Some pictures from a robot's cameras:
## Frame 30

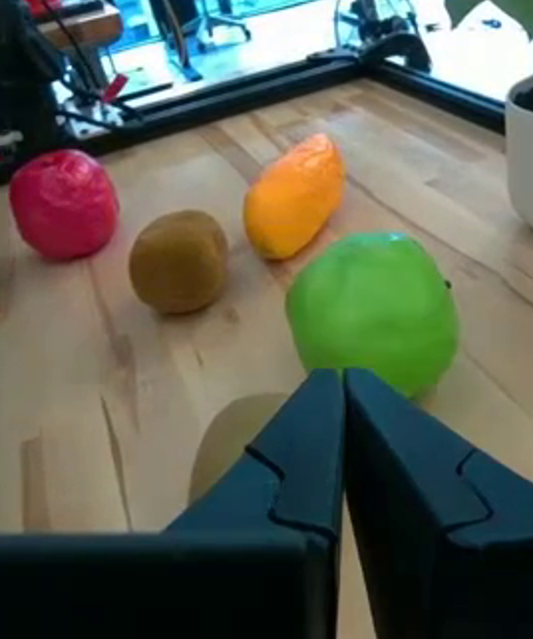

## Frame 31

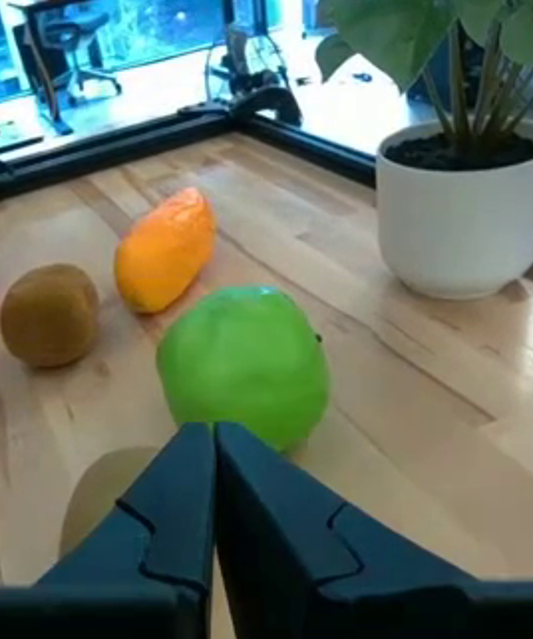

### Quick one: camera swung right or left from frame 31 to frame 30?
left

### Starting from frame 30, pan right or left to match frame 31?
right

